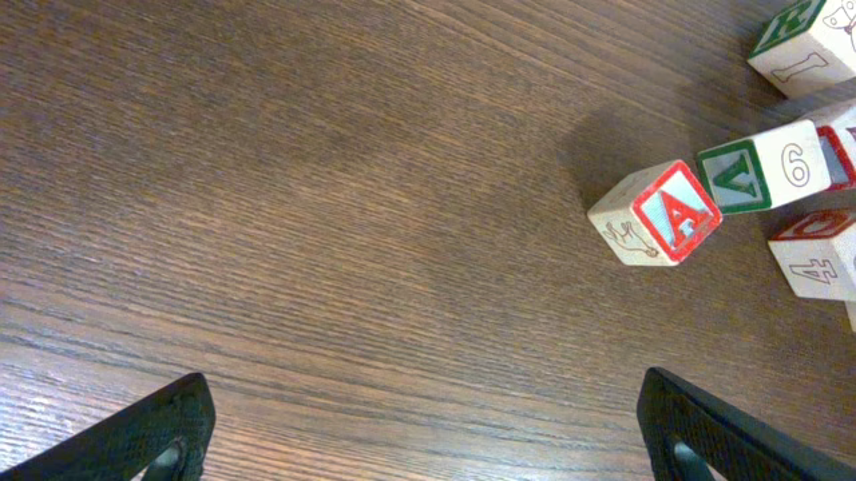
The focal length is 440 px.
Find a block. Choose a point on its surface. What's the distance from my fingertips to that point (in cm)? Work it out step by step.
Where the fingertips would meet: at (424, 395), depth ~ 9.5 cm
Block: at (656, 215), depth ~ 16.0 cm
Forward = object depth - fingertip depth = 16.0 - 9.5 = 6.5 cm
Right of the fingertips ~ 8.5 cm
Down from the fingertips ~ -4.3 cm
Straight-line distance = sqrt(forward**2 + right**2 + down**2) = sqrt(6.5**2 + 8.5**2 + (-4.3)**2) = 11.5 cm
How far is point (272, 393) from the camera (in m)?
0.162
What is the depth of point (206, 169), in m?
0.162
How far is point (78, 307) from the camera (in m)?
0.152
